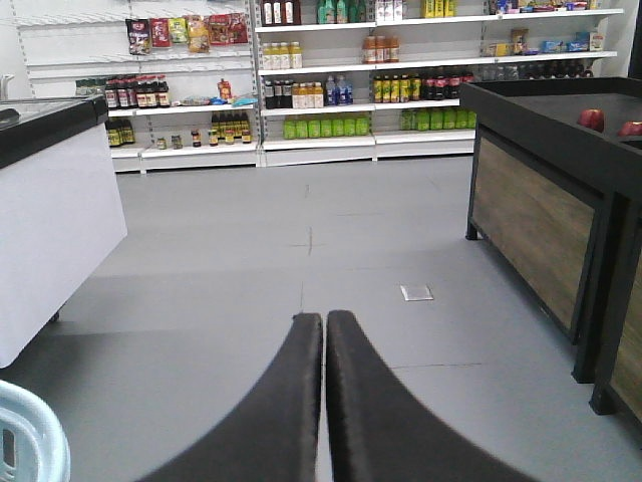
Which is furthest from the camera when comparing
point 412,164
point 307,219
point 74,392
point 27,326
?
point 412,164

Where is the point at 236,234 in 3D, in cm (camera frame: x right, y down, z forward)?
(-45.5, 5.1, 272.4)

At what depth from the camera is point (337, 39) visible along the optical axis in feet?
13.248

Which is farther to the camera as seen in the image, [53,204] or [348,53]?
[348,53]

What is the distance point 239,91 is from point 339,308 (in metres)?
2.780

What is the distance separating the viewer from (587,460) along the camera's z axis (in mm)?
1245

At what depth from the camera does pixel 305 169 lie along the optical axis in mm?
3886

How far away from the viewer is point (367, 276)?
2.202 metres

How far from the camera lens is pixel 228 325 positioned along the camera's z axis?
189.1cm

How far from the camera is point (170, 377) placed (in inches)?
64.06

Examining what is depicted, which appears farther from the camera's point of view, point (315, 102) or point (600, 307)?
point (315, 102)

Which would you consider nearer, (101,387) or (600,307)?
(600,307)

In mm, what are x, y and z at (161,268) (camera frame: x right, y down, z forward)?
(-754, 207, 2375)

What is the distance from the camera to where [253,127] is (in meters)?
4.275

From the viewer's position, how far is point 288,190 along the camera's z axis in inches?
134.17

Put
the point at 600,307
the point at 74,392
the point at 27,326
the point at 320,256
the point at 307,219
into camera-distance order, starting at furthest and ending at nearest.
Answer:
the point at 307,219 → the point at 320,256 → the point at 74,392 → the point at 600,307 → the point at 27,326

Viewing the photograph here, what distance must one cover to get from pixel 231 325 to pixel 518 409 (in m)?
1.025

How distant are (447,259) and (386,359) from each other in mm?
812

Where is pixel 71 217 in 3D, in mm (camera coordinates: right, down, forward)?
(-742, -24, 1501)

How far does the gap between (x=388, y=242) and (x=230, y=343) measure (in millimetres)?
1061

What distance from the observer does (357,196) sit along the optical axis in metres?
3.224

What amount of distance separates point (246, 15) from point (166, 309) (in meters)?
2.782

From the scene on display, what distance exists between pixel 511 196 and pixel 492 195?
217mm
